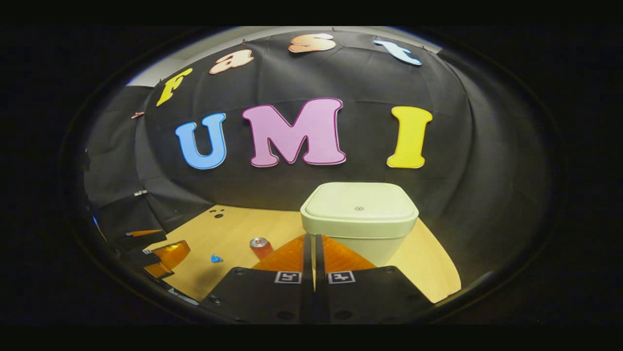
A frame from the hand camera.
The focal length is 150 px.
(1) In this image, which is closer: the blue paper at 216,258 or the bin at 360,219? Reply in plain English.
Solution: The bin, by the look of it.
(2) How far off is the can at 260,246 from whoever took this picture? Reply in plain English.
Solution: 36.5 centimeters from the camera.
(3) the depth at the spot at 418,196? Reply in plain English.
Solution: Estimated at 57.8 centimeters.
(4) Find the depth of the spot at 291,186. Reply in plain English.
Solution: That's 62.5 centimeters.
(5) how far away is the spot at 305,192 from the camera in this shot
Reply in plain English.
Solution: 63.5 centimeters.
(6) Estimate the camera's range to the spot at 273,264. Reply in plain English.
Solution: 8.4 centimeters.
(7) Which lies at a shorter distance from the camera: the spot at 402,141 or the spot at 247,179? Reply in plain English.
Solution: Pretty sure it's the spot at 402,141.
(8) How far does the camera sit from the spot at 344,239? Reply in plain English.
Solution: It's 24.0 centimeters away.
